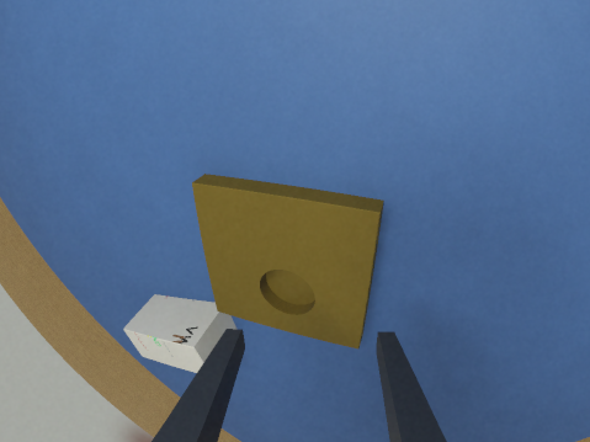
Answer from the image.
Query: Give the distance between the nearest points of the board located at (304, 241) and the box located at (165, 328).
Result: about 0.5 centimetres
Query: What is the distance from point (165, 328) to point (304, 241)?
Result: about 15.3 centimetres
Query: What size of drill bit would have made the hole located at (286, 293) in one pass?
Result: about 3.9 centimetres
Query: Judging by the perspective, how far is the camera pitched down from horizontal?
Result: about 54°
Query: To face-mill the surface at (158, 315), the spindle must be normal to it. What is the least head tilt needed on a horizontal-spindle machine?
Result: about 0°
